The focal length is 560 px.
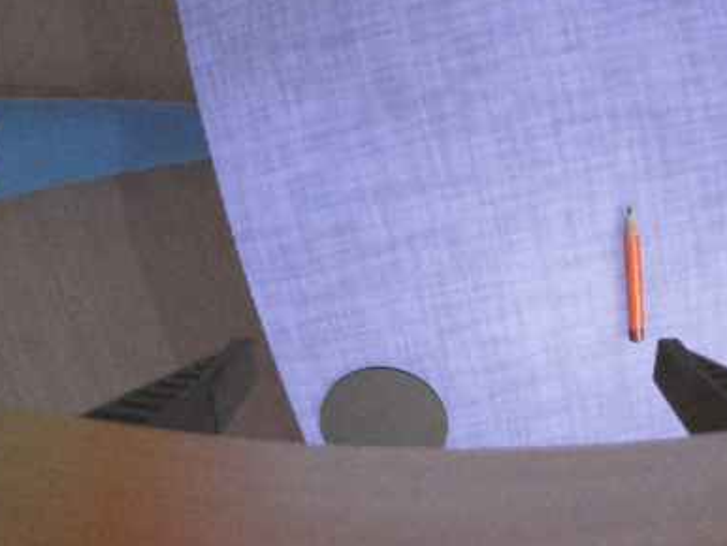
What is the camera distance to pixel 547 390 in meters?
0.382

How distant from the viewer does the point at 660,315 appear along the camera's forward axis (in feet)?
1.165

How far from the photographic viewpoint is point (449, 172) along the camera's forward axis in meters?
0.352

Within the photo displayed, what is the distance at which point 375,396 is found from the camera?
397 mm

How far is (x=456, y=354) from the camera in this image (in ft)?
1.259

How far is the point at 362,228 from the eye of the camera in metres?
0.370

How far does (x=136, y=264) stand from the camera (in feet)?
2.176

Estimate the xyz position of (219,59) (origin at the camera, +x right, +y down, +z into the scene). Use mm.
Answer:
(-103, -144, 354)

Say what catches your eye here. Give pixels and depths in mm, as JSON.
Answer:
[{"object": "coaster", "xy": [383, 411], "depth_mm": 399}, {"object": "marker", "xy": [633, 279], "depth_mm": 341}]

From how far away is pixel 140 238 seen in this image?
0.683 metres
